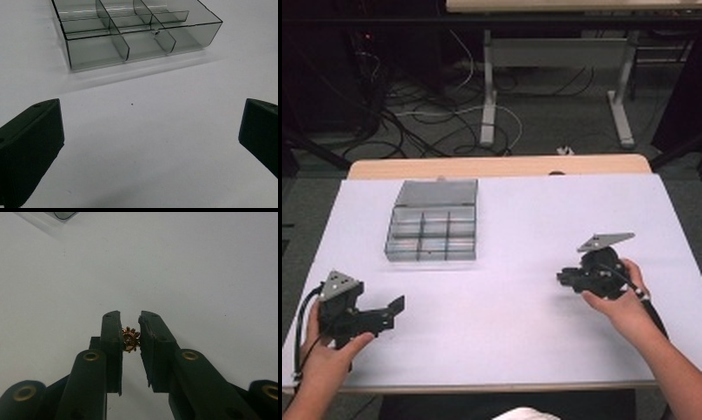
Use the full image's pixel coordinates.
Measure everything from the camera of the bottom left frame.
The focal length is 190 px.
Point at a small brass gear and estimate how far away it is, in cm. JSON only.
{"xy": [129, 339], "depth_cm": 10.1}
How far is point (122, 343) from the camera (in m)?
0.077
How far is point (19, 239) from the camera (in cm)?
23.0
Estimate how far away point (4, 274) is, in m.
0.205
